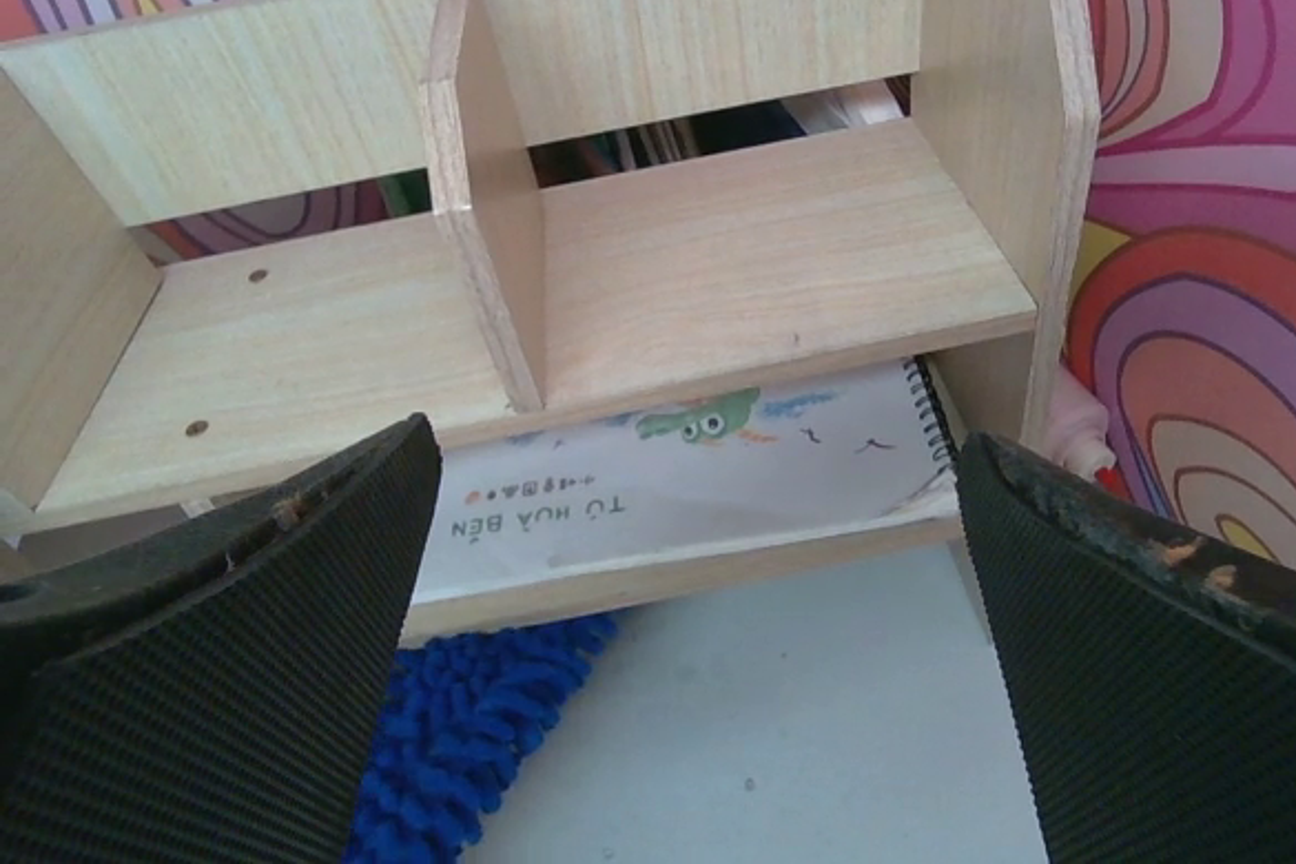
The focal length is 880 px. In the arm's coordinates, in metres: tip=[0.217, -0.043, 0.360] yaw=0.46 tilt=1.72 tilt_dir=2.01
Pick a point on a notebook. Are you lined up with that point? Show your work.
Notebook: pixel (749, 464)
Spot straight below the gripper: (760, 727)
Error right in the image: about -0.009 m
Error up in the image: about 0.175 m
Image right, in the arm's axes = (cos(yaw), sin(yaw)) = (cos(0.46), sin(0.46)) = (0.896, 0.444)
Image up, in the arm's axes = (-sin(yaw), cos(yaw)) = (-0.444, 0.896)
Move = error right * image right + error up * image up = -0.009 * (0.896, 0.444) + 0.175 * (-0.444, 0.896) = (-0.086, 0.153) m
Goal = tip + move = (0.217, -0.043) + (-0.086, 0.153) = (0.131, 0.110) m
Length of the move = sqrt((-0.086)^2 + 0.153^2) = 0.176 m
Lined up (within 0.02 m)? 0.176 >= 0.02, so no
